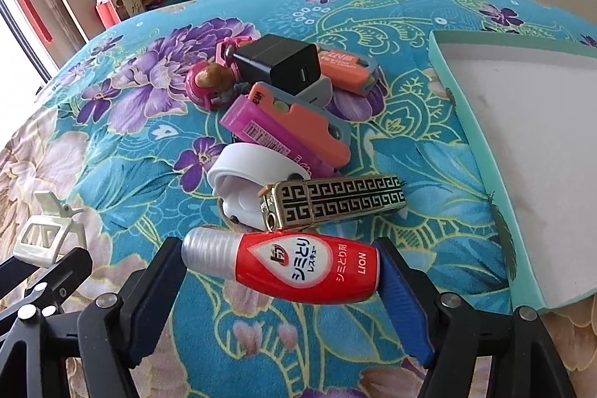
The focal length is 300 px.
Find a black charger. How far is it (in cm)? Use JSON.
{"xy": [279, 64], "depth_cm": 18.2}
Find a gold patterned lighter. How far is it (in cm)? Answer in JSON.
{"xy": [332, 201], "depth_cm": 13.5}
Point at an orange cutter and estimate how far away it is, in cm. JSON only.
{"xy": [301, 121], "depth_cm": 17.1}
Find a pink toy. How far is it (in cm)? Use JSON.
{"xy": [209, 81], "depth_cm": 21.8}
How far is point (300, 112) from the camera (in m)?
0.175
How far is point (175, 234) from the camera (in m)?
0.174
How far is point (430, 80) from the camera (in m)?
0.219
